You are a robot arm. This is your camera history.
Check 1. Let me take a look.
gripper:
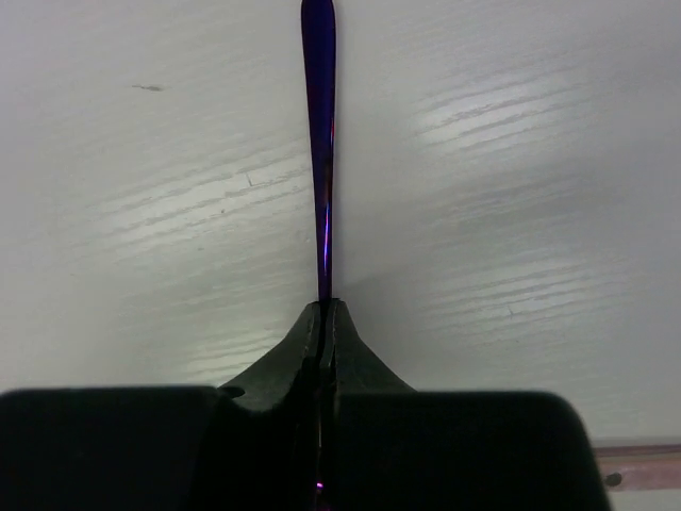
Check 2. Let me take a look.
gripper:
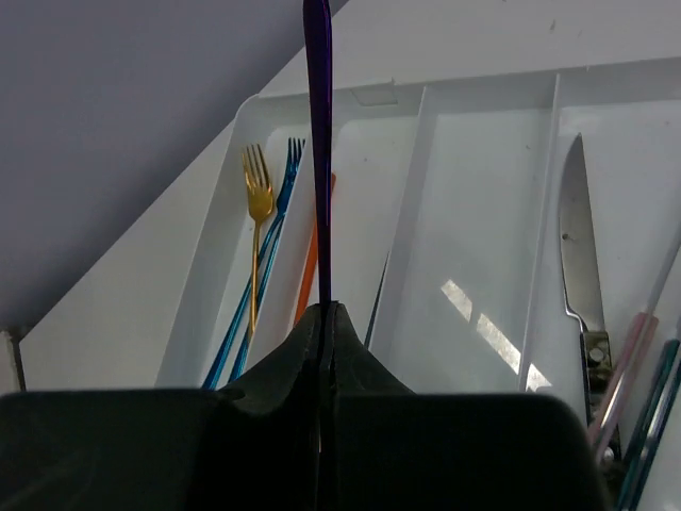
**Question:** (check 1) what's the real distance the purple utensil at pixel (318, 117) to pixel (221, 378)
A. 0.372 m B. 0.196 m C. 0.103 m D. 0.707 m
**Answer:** C

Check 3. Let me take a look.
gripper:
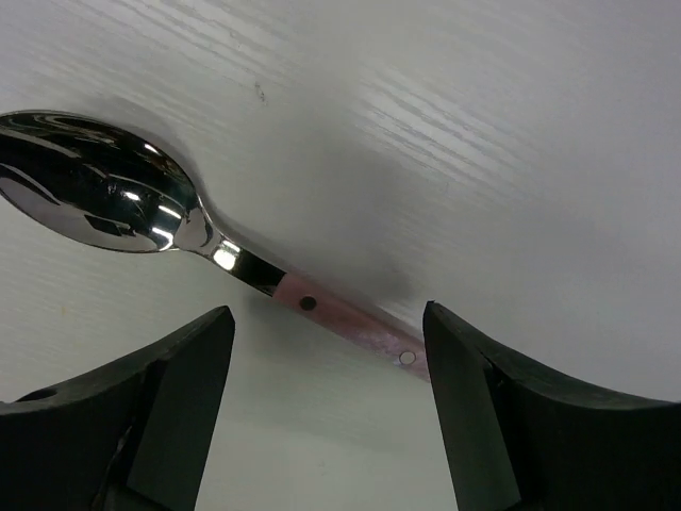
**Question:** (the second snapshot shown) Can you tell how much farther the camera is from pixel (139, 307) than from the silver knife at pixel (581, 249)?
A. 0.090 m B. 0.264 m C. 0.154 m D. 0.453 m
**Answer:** C

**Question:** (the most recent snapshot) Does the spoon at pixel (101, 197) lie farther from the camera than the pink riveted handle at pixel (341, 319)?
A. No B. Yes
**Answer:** A

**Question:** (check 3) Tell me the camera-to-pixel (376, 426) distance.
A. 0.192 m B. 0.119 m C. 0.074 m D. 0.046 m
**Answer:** A

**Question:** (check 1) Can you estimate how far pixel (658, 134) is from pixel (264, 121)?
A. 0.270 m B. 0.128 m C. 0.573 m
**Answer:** B

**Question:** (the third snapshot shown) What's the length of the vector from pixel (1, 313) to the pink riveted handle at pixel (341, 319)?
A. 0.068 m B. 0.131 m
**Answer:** B

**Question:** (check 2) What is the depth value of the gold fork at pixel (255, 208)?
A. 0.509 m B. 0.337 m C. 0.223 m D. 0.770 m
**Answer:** B

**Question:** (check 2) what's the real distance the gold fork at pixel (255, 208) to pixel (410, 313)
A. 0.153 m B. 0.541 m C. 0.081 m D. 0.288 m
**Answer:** A

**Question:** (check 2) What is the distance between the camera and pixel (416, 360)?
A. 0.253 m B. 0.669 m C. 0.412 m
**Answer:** A

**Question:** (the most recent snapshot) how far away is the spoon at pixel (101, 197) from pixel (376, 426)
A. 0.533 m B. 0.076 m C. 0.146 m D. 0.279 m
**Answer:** C

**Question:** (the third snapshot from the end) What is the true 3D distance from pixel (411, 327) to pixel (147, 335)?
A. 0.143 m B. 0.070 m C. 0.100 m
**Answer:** C

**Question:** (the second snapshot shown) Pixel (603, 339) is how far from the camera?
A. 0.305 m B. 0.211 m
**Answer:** B

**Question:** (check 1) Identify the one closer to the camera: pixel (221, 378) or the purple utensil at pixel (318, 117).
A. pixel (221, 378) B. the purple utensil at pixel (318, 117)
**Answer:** B

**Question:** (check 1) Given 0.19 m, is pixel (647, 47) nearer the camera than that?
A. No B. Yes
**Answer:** B

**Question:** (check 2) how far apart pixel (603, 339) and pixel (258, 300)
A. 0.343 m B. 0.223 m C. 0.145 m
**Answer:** B

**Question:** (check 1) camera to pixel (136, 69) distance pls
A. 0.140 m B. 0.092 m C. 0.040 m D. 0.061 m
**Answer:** A

